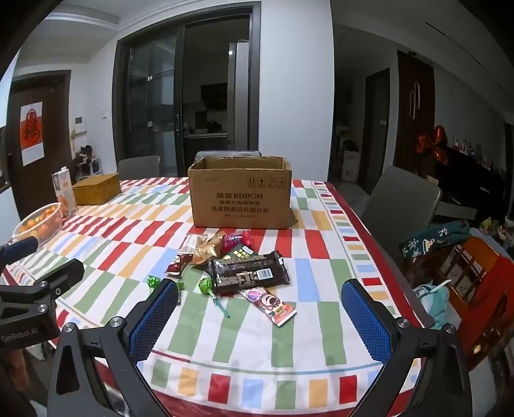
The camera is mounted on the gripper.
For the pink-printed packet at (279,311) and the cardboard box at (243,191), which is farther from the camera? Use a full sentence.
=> Seen from the camera, of the pink-printed packet at (279,311) and the cardboard box at (243,191) the further one is the cardboard box.
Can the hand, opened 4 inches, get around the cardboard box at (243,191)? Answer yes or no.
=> no
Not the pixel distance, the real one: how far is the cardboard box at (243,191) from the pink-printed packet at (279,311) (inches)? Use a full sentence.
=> As the crow flies, the cardboard box at (243,191) to the pink-printed packet at (279,311) is 10.4 inches.
